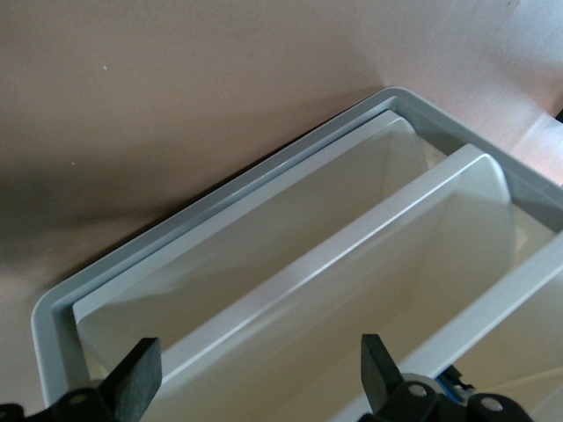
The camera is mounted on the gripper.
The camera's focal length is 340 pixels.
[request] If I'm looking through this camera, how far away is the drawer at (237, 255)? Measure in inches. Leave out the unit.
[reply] 9.4
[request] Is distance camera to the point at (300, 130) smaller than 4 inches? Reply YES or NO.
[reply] NO
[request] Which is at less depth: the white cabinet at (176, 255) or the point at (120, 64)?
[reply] point at (120, 64)
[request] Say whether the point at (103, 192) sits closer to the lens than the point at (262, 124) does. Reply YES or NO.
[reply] YES
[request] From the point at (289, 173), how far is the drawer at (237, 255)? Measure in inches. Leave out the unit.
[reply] 2.7
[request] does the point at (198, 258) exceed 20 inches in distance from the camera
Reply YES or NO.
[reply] NO
